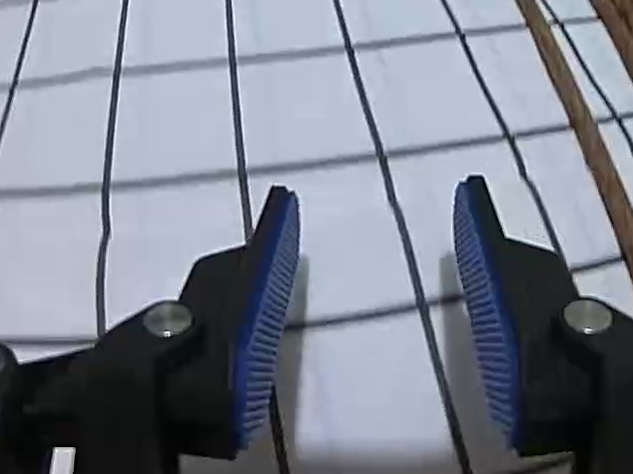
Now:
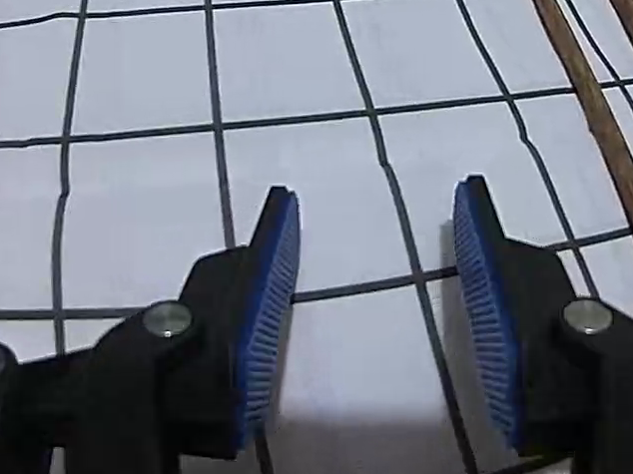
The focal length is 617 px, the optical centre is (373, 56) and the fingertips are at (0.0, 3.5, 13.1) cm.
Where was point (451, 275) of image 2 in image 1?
[452, 299]
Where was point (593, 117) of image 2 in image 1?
[589, 152]
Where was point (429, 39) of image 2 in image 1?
[436, 84]
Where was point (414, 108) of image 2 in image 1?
[421, 150]
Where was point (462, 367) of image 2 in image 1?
[462, 383]
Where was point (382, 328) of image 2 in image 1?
[386, 352]
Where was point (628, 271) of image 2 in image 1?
[619, 296]
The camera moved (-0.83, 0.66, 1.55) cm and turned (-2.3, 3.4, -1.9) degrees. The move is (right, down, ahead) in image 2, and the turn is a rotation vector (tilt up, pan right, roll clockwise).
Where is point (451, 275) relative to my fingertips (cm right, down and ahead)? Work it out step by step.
Same point in image 1: (452, 299)
Lens distortion: significant, but it mostly cancels in the depth
With the camera's turn undone = (452, 299) rotated by (2.3, -3.4, 1.9) degrees = (407, 271)
Parallax in x = 407 - 451 = -44 px
Pixels from centre = 407 - 373 = 34 px
Depth = (focal length * move right - pixels from centre * move ahead) / parallax = (617 * (-0.83) - 34 * 1.55) / (-44) = (-512.11 - 52.7) / (-44) = -564.81 / (-44) = 12.8 cm
Right of the camera ~ 1.7 cm
Down from the camera ~ 4.8 cm
From the fingertips = (right, down, depth) - fingertips = (1.7, 4.8, 12.8) - (0.0, 3.5, 13.1) = (1.7, 1.3, -0.3) cm
Would closing now pinch that exact spot? maybe
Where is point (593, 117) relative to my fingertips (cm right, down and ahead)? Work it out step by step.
Same point in image 1: (589, 152)
Lens distortion: small
With the camera's turn undone = (589, 152) rotated by (2.3, -3.4, 1.9) degrees = (545, 132)
Parallax in x = 545 - 593 = -48 px
Pixels from centre = 545 - 373 = 172 px
Depth = (focal length * move right - pixels from centre * move ahead) / parallax = (617 * (-0.83) - 172 * 1.55) / (-48) = (-512.11 - 266.6) / (-48) = -778.71 / (-48) = 16.2 cm
Right of the camera ~ 6.1 cm
Down from the camera ~ 1.7 cm
From the fingertips = (right, down, depth) - fingertips = (6.1, 1.7, 16.2) - (0.0, 3.5, 13.1) = (6.1, -1.8, 3.1) cm
Would closing now pinch that exact spot? no
